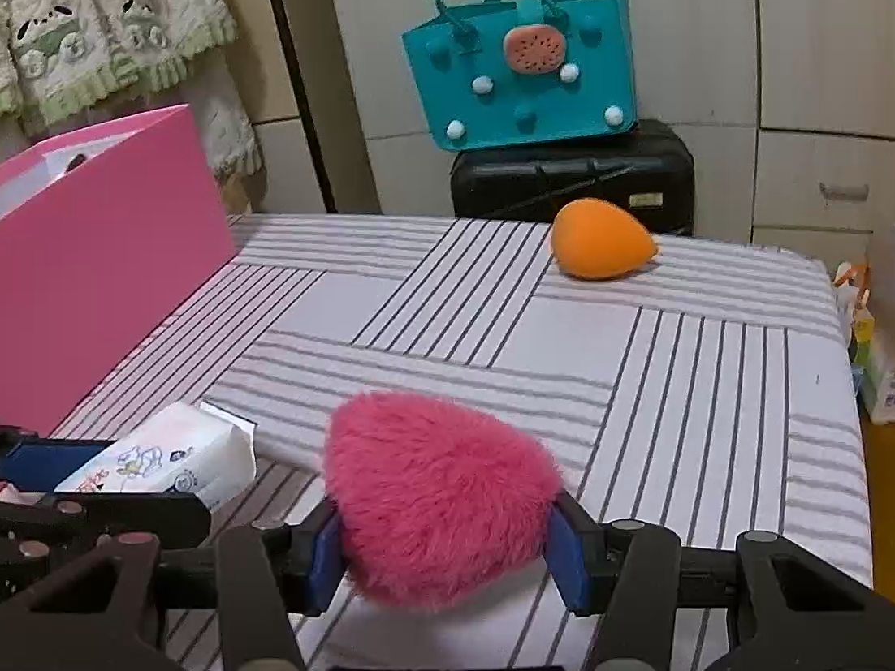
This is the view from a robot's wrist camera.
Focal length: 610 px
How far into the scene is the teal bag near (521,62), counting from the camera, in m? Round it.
0.72 meters or so.
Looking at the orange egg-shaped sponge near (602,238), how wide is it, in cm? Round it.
Something like 5 centimeters.
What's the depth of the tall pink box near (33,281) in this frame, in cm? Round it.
Close to 25 centimeters.
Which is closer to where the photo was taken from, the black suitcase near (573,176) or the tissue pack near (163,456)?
Pretty sure it's the tissue pack.
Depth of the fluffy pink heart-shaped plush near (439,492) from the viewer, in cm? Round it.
Around 12 centimeters.
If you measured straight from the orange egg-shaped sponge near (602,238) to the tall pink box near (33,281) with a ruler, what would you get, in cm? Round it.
Just about 28 centimeters.
